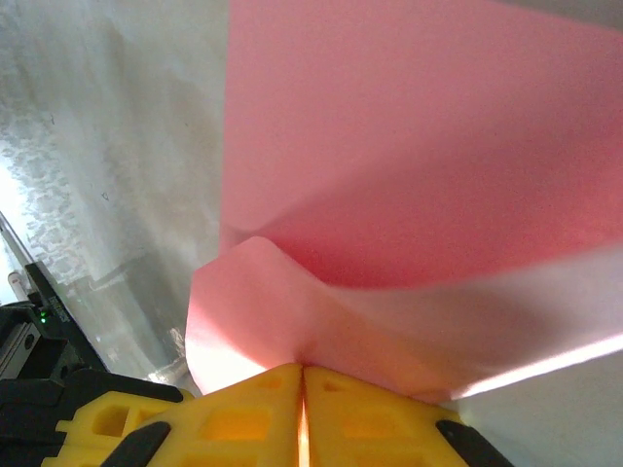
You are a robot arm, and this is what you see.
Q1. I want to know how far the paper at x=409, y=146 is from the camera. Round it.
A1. The depth is 6 centimeters.

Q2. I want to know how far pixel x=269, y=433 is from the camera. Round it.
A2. The depth is 6 centimeters.

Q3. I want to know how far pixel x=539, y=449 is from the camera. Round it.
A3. The depth is 6 centimeters.

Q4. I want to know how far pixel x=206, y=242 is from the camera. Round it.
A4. The depth is 11 centimeters.

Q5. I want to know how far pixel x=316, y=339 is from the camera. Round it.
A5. The depth is 8 centimeters.

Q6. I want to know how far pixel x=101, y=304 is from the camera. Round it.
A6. The depth is 24 centimeters.

